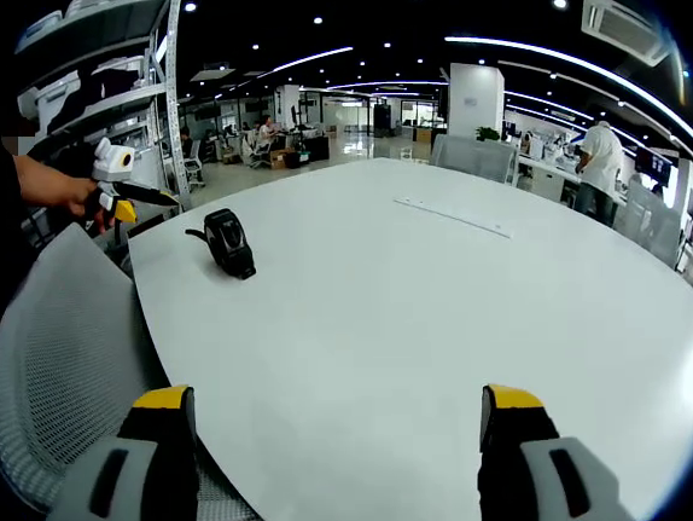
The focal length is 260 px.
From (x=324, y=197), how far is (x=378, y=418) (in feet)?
1.839

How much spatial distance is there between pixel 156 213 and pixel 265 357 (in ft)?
3.511

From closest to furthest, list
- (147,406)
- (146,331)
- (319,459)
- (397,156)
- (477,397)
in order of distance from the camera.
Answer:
(147,406) < (319,459) < (477,397) < (146,331) < (397,156)

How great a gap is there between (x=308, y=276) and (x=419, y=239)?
0.214m

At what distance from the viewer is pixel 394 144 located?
5422 mm

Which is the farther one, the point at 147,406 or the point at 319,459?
the point at 319,459

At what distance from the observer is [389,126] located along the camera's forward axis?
541.0cm

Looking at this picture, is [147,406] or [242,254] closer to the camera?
[147,406]

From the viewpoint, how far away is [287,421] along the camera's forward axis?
174 mm

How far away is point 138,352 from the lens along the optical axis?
222 mm

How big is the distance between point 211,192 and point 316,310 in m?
3.927

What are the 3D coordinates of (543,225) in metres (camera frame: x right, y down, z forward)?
(0.543, -0.102, 0.543)

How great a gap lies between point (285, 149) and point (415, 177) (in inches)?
172.43

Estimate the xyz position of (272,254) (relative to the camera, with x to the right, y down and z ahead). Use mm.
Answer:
(-120, -10, 402)

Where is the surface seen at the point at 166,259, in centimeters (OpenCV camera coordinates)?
(-34.2, -0.6, 39.7)

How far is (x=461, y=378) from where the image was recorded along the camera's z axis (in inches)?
8.10

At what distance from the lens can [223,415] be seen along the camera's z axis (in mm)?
171

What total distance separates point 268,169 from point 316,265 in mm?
4744

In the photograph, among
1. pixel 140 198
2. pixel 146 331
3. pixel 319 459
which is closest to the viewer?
pixel 319 459

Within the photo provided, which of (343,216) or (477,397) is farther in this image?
(343,216)

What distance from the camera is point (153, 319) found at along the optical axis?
0.263 metres

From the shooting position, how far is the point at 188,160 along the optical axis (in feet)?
11.703

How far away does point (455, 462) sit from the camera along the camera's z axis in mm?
137
